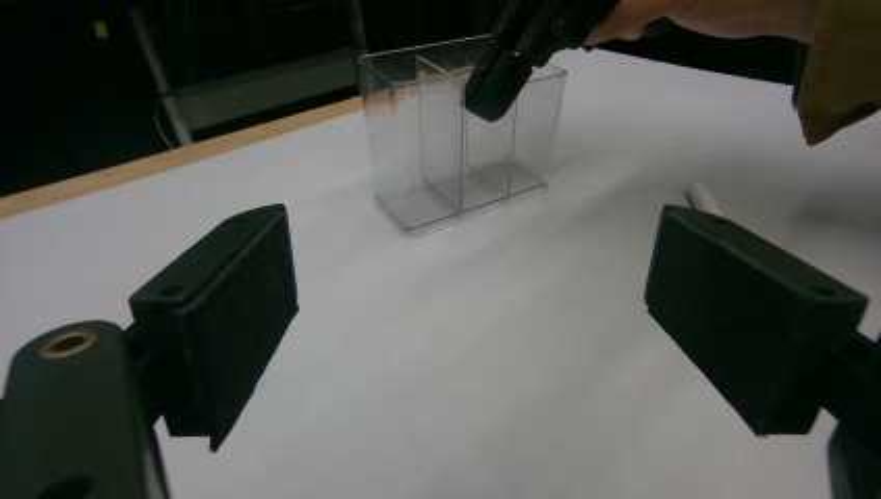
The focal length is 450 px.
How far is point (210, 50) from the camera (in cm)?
163.0
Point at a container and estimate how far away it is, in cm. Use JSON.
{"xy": [454, 161], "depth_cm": 31.0}
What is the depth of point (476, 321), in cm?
25.2
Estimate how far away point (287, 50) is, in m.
1.785
